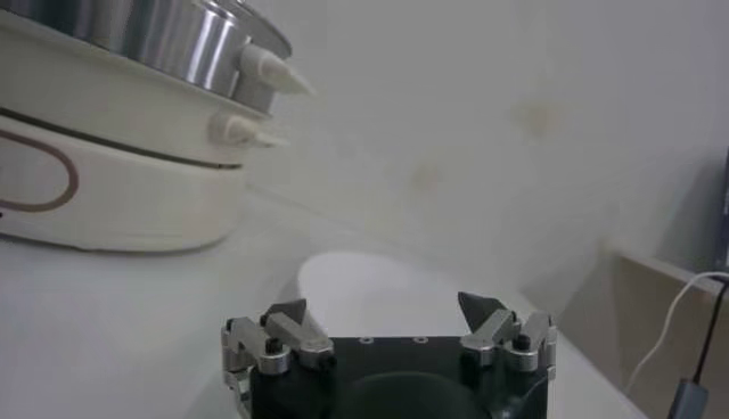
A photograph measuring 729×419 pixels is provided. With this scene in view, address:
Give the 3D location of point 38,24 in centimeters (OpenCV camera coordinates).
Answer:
(-20.1, -11.7, 22.7)

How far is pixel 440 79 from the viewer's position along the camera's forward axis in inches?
27.37

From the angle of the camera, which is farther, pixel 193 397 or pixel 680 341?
pixel 680 341

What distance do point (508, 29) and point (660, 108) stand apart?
32.6cm

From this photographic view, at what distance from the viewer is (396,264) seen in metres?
0.491

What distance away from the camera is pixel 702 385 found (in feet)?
1.603

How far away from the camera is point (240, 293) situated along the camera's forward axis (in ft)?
1.079

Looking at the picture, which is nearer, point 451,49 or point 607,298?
point 451,49

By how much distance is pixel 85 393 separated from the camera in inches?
7.02

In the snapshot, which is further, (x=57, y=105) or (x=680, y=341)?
(x=680, y=341)

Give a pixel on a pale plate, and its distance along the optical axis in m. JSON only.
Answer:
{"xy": [376, 285], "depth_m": 0.442}

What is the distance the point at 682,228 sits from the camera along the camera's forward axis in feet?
2.416

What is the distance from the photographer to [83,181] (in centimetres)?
26.9

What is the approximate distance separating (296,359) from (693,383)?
21.78 inches

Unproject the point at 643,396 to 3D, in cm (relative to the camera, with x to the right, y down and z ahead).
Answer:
(46.8, 30.6, 63.0)

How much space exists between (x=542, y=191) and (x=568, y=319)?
273 mm

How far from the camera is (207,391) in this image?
208mm

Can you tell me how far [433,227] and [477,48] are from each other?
1.120 feet
